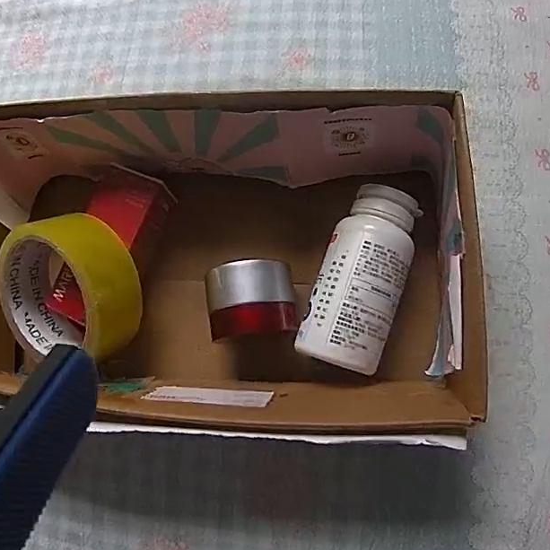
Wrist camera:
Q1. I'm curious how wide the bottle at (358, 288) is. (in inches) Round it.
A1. 2 in

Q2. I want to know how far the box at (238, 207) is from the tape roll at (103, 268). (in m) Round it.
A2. 0.10 m

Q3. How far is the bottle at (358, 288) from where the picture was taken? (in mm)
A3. 301 mm

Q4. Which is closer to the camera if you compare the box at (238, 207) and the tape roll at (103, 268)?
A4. The tape roll

